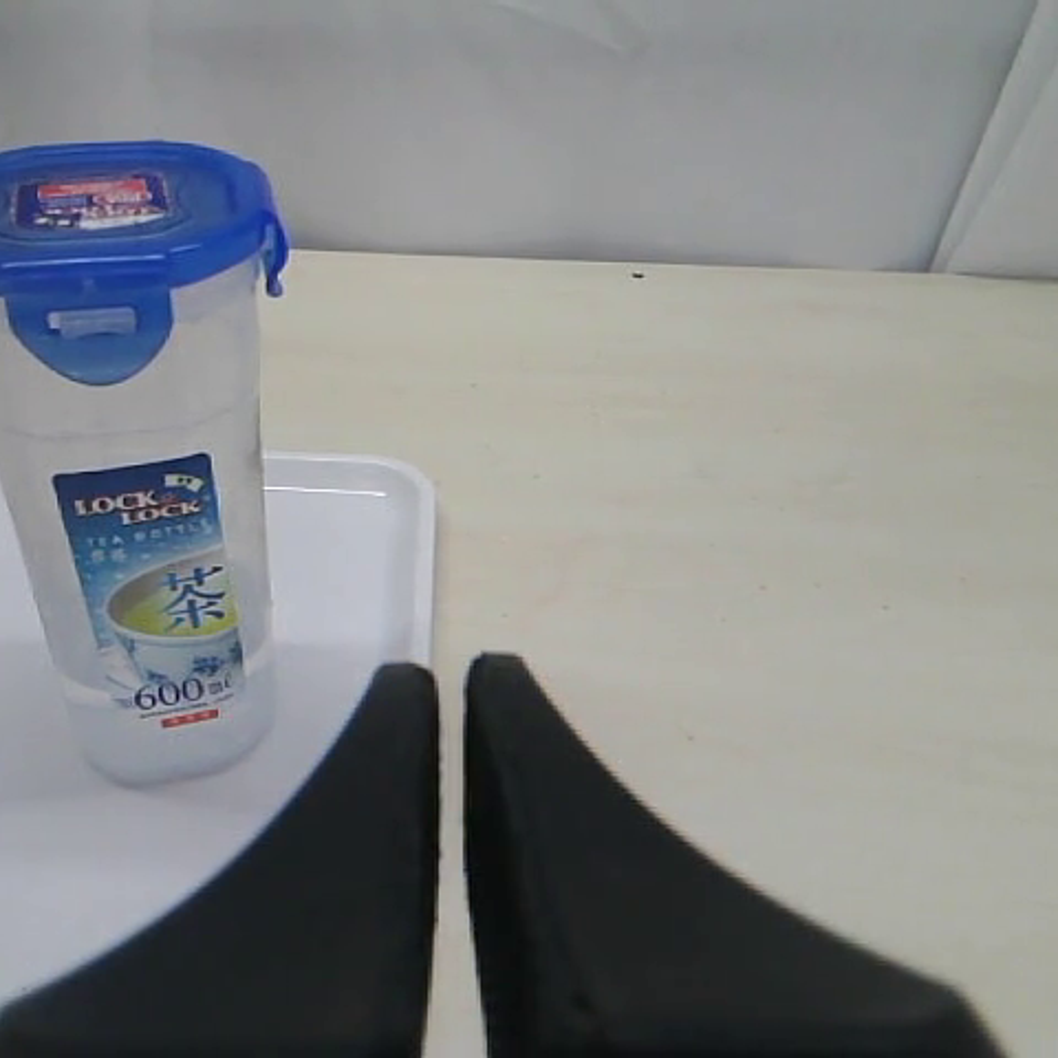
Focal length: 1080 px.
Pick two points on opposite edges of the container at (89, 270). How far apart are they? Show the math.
Real size ≈ 18.0 cm
Opposite edges: (48, 147), (272, 713)
Size in pixels = sqrt((272 - 48)^2 + (713 - 147)^2) = 609 px
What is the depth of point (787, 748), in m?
0.355
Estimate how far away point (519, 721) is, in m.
0.098
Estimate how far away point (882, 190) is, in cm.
64.2
